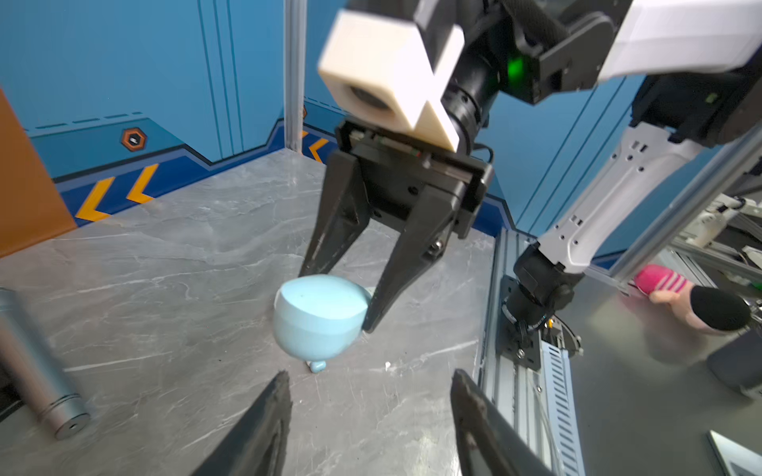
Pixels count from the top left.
**Question:** Straight-line distance, gripper fingertips to the light-blue charging case located at (321, 303)? In cm, please. Reply in plain English.
**Answer:** Around 4.3 centimetres to the light-blue charging case located at (321, 303).

